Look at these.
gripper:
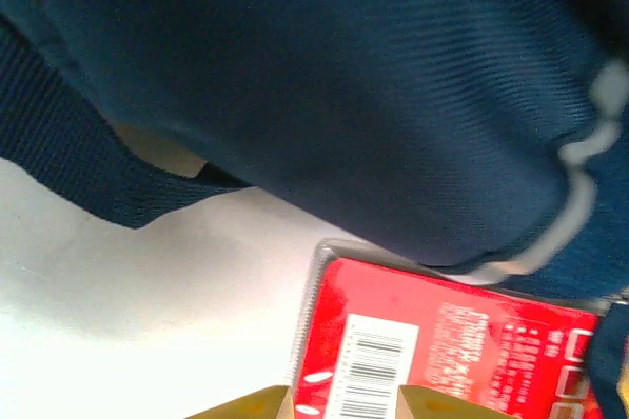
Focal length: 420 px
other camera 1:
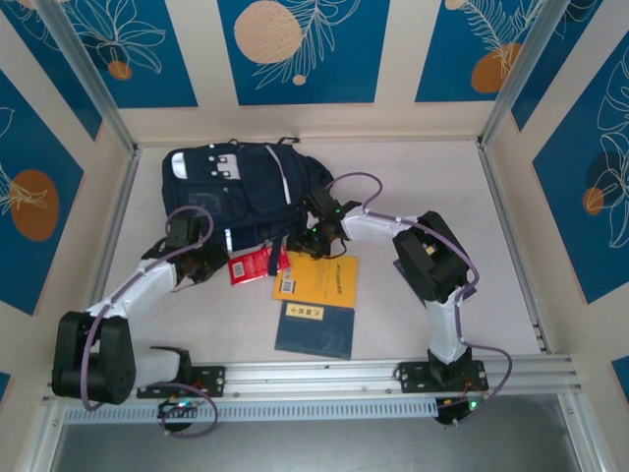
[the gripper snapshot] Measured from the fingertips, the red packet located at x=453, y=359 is 75 mm away.
